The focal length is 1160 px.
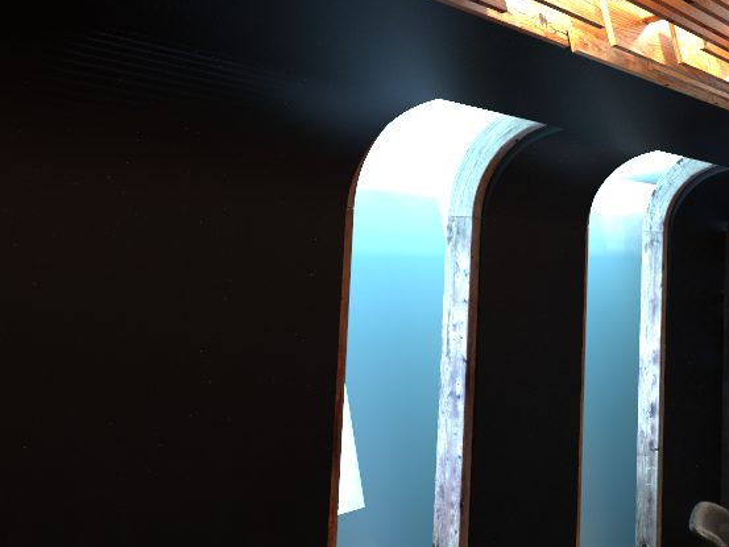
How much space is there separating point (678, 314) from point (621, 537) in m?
2.06

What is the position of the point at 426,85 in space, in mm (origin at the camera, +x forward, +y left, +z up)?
(5308, -289, 872)

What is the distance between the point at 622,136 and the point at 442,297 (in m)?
2.17

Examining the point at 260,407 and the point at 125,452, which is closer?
the point at 125,452

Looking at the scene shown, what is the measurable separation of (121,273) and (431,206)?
4.70m

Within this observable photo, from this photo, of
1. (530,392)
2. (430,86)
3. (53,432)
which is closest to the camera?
(53,432)

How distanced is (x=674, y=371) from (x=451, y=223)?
3.76m

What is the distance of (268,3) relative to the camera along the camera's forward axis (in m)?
3.92

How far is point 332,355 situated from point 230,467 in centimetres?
86

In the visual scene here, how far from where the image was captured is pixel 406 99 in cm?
551

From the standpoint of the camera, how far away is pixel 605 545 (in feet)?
33.9

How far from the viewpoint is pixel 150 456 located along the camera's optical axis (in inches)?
193

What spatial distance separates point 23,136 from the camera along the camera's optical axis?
4.15 meters

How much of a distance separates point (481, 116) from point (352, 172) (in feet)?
9.39

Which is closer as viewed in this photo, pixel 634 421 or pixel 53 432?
pixel 53 432

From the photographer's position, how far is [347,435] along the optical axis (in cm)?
768

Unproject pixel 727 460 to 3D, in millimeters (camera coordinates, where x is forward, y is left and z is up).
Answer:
(11203, -3385, -1715)

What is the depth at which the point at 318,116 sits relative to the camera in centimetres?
532

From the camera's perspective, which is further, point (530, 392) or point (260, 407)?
point (530, 392)

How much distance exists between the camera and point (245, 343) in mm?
5335

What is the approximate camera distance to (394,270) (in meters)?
8.45

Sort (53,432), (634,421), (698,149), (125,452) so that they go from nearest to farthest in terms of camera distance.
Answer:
(53,432) < (125,452) < (698,149) < (634,421)

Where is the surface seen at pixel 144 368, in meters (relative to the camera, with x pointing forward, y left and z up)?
(4.82, 0.90, -0.38)
